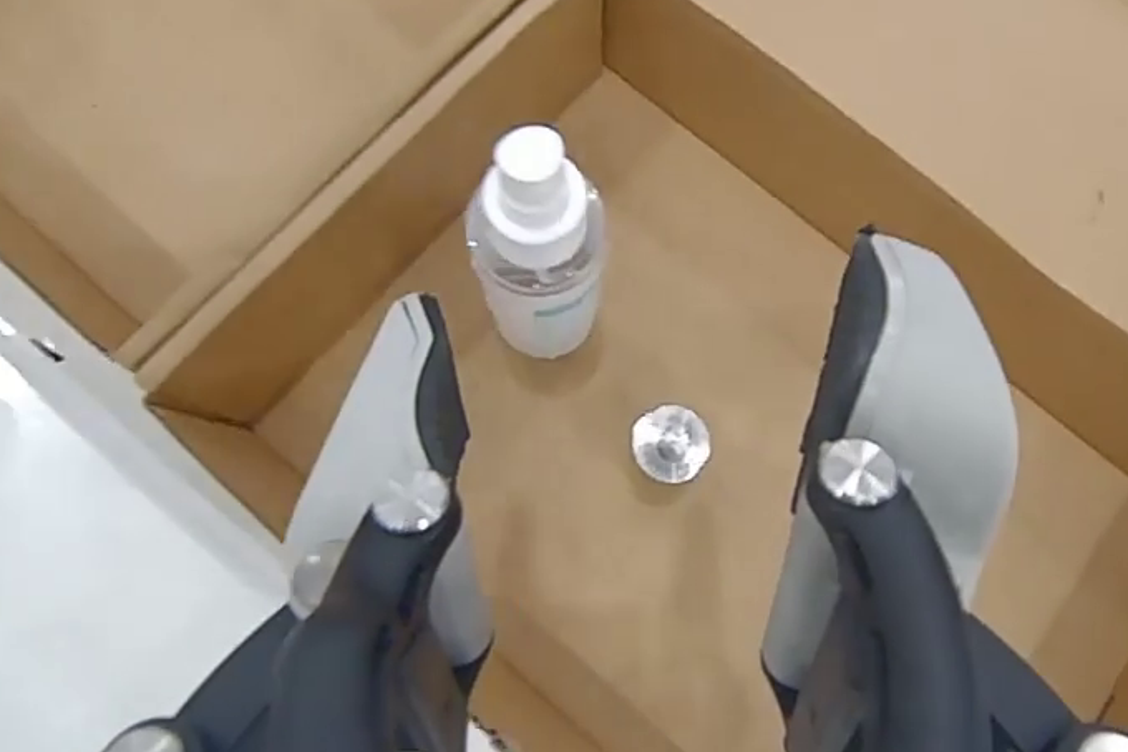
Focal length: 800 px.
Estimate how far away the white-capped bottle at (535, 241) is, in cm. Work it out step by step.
True size ≈ 3.7 cm
Endpoints: (466, 241), (604, 241)
Size in the image = 604 - 466 = 138 px
Distance = focal length * true size / size in the image = 800 * 3.7 / 138 = 21.4 cm
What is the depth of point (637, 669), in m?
0.276
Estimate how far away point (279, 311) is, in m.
0.256
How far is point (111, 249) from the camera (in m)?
0.301
